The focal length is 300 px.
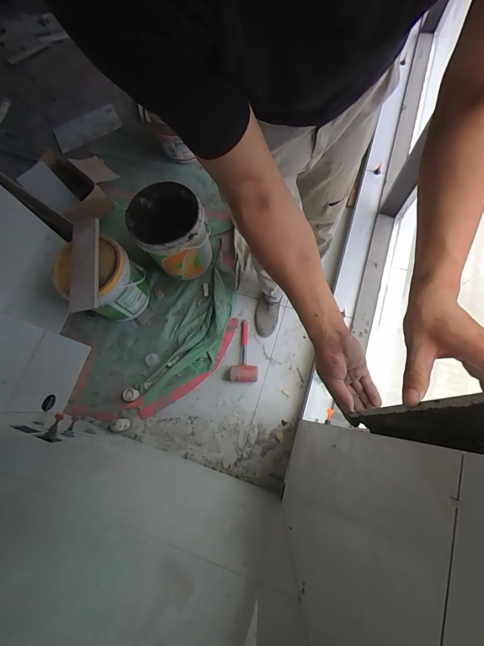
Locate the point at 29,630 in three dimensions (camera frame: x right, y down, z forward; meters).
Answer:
(-0.666, 0.962, 0.960)

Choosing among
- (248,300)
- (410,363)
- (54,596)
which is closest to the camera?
(410,363)

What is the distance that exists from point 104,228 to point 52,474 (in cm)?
112.9

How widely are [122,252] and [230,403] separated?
31.97 inches

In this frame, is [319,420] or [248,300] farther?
[248,300]

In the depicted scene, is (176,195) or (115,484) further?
(176,195)

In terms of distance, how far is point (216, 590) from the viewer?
1.161 meters

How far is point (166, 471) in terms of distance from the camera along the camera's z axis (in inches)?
51.45

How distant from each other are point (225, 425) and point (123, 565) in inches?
24.77

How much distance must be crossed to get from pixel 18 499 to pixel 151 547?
554 millimetres

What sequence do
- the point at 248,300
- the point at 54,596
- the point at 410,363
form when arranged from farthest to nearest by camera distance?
the point at 248,300
the point at 54,596
the point at 410,363

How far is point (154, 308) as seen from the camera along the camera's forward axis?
1.560m

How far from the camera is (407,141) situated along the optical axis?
5.471 feet

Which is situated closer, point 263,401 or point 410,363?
point 410,363

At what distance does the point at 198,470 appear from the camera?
4.335 ft

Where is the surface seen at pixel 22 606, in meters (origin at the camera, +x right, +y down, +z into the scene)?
(-0.686, 0.885, 0.958)

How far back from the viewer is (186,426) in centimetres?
136.6

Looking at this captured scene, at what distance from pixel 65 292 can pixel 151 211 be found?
54.1cm

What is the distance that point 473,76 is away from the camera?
333 mm

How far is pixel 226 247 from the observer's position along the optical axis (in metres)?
1.592

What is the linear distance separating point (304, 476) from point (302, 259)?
0.665m

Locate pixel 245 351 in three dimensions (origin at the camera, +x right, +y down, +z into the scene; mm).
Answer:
(16, 133, 1410)

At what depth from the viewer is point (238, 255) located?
5.148 ft
